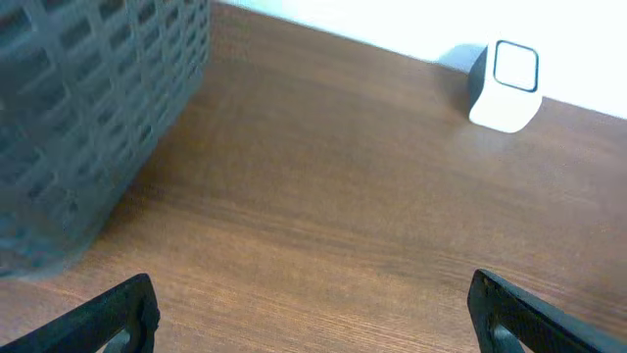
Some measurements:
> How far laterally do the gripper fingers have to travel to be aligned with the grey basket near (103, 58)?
Should be 14.4 centimetres to the left.
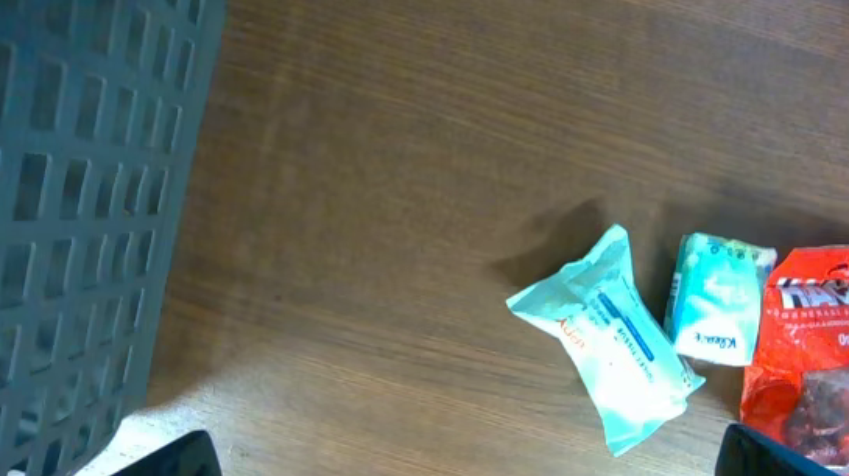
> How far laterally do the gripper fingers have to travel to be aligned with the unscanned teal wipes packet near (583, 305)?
Should be 6.6 centimetres to the right.
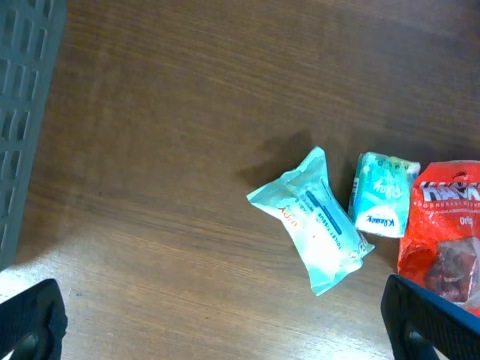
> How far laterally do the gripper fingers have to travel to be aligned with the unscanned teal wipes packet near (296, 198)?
Should be 6.6 centimetres to the right.
